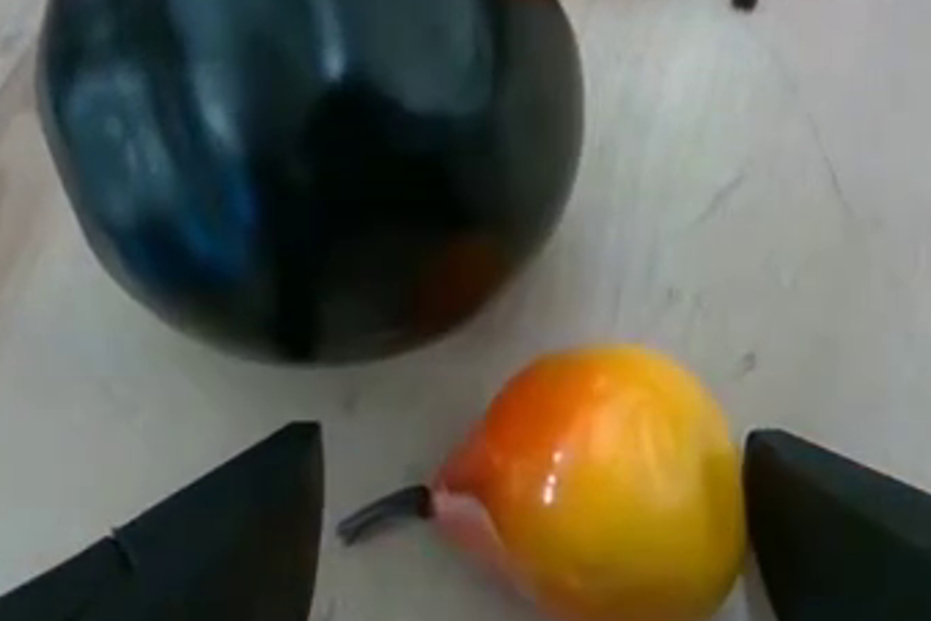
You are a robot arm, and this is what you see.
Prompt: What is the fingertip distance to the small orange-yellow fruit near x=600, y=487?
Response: approx. 2.3 cm

